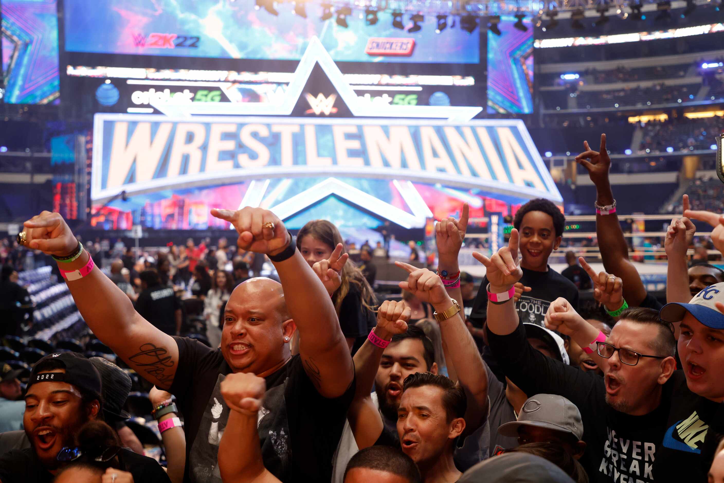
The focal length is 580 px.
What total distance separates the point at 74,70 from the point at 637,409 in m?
15.1

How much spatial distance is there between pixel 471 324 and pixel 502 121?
30.4ft

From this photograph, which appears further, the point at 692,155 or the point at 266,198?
the point at 692,155

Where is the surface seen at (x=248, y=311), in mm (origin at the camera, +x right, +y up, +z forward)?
(-324, -200, 1647)

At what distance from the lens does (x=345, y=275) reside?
2486 millimetres

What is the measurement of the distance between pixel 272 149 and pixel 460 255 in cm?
479

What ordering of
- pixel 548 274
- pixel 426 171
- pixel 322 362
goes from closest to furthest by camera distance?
1. pixel 322 362
2. pixel 548 274
3. pixel 426 171

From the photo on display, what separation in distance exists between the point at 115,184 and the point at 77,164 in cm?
288

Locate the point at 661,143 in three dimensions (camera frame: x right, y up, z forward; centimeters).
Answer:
(1164, 381, 2245)

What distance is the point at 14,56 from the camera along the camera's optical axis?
1405 cm

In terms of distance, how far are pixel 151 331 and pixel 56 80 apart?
14.9m

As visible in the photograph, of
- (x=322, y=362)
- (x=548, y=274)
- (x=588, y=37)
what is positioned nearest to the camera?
(x=322, y=362)

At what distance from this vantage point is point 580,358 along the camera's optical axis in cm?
242

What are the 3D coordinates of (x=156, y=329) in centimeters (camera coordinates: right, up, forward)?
(-63, -27, 178)

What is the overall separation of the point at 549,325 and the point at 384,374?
2.00ft

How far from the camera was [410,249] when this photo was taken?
47.2ft

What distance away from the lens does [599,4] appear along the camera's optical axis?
11984 millimetres

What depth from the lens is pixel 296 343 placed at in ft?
7.60

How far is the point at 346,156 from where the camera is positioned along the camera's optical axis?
12.8 m

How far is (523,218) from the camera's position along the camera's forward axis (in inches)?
111

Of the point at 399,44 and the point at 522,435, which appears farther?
the point at 399,44

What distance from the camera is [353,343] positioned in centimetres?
245
